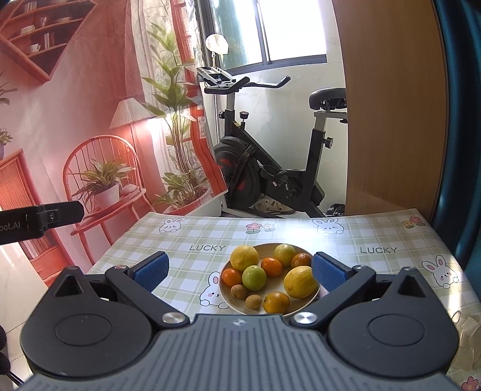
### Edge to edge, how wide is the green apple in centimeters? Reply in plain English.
Best guess: 4.5 cm.

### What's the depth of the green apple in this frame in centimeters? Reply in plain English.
The depth is 37.1 cm.

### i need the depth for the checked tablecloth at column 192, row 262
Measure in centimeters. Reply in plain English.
About 48.9 cm.

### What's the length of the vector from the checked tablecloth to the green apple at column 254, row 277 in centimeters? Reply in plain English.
Roughly 17.7 cm in a straight line.

